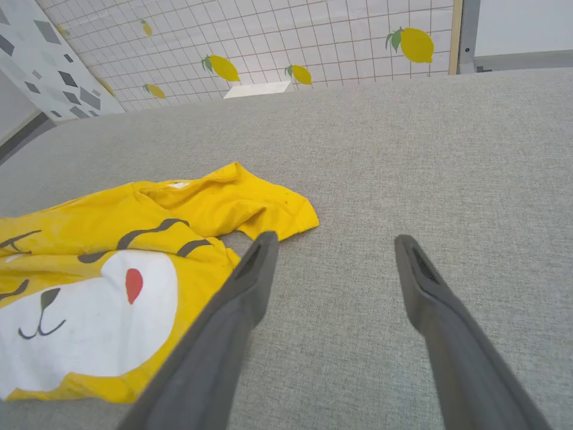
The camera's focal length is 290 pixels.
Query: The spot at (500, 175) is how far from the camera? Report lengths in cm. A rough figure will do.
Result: The camera is 20 centimetres from the spot at (500, 175).
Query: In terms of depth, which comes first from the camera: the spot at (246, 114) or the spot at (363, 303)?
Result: I'd say the spot at (363, 303).
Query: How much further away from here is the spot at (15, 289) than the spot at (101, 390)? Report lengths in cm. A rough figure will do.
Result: That's about 8 centimetres.
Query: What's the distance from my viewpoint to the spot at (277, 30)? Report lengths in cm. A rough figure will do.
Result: I'd say 81 centimetres.
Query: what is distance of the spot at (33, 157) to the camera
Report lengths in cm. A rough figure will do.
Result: Maybe 52 centimetres.
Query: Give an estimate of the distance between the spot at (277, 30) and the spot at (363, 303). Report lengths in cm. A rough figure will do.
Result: About 84 centimetres, straight-line.
